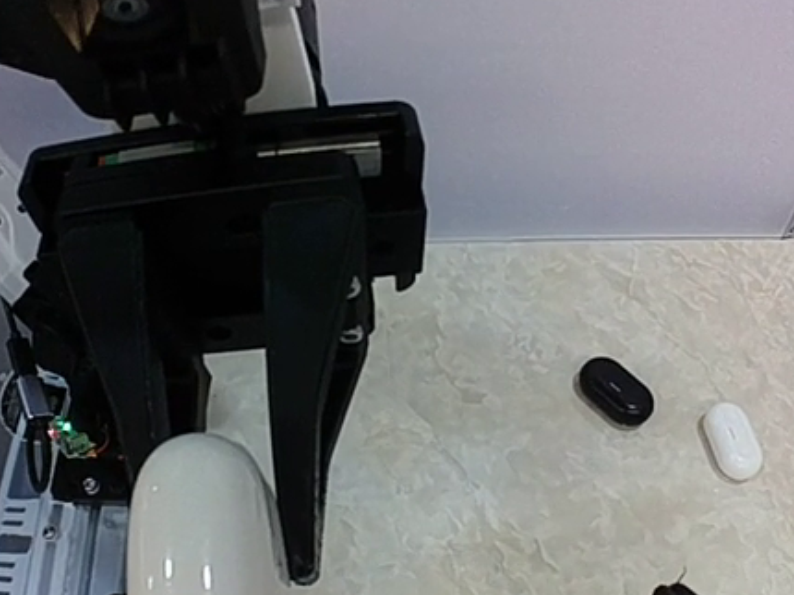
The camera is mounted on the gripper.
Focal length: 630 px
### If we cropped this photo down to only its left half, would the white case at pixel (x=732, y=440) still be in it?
no

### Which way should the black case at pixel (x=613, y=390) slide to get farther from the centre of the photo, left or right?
right

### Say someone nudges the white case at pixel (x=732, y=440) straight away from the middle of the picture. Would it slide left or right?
right

